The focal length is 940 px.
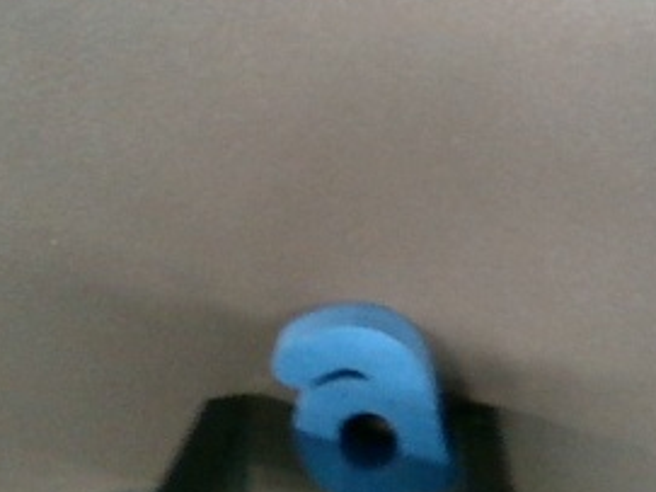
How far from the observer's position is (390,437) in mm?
158

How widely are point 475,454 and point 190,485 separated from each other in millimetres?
42

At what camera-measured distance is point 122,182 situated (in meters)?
0.149

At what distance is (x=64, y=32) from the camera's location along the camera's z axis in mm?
140

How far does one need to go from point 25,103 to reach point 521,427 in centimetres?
9.4

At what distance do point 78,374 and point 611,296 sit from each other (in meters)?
0.088

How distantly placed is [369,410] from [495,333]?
0.023 meters

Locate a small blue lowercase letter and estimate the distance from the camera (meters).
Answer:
(361, 405), 0.150 meters

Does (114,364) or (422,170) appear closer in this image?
(422,170)

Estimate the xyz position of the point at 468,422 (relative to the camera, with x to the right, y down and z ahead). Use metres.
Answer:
(0.023, 0.028, 0.153)

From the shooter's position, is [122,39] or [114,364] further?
[114,364]

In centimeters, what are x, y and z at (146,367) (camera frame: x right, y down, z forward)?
(-3.0, 1.9, 16.1)

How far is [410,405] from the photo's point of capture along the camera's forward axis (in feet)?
0.486

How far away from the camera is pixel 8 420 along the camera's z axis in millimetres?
170

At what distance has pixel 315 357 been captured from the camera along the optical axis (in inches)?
5.83

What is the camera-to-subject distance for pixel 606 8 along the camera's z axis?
0.127 m

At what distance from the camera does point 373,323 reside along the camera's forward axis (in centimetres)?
14.7
